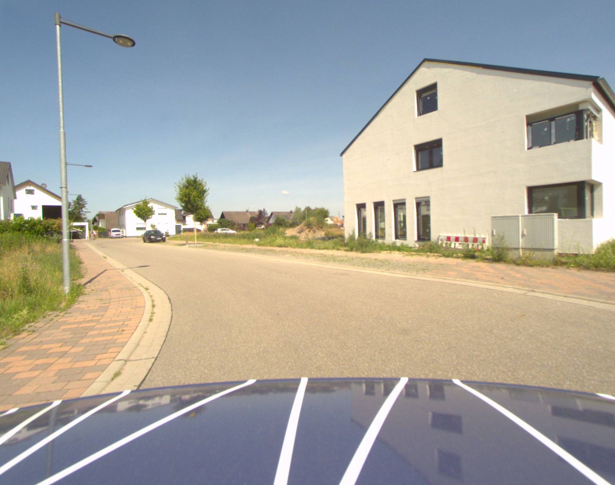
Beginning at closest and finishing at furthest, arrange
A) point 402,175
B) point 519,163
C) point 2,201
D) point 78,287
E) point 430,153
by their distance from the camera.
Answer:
point 78,287 → point 519,163 → point 430,153 → point 402,175 → point 2,201

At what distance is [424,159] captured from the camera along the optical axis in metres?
18.9

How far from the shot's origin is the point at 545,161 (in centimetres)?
1107

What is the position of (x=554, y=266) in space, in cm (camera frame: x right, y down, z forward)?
(665, 63, 807)

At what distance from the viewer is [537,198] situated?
11.7 meters

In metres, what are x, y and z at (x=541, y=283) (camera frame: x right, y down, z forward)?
(5.36, 0.94, 6.89)

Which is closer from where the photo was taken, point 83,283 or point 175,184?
point 83,283

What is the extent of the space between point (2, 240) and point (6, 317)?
15.8m

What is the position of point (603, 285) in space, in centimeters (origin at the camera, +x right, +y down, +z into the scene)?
(633, 91, 642)

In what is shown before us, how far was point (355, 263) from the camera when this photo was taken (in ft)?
36.0

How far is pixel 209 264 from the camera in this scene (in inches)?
496

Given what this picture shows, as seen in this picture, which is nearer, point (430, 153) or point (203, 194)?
point (430, 153)

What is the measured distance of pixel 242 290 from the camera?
25.2 feet

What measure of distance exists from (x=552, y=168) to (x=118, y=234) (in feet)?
198

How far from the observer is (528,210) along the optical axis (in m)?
11.7

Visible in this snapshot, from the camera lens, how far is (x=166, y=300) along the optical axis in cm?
696

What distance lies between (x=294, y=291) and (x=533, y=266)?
6.74m

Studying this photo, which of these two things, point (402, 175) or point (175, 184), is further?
point (175, 184)

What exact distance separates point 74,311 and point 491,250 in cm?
1070

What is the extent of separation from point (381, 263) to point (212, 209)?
155ft

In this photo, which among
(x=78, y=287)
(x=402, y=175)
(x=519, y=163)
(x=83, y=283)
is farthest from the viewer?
(x=402, y=175)

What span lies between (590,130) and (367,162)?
979cm

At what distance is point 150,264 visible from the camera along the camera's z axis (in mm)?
13538
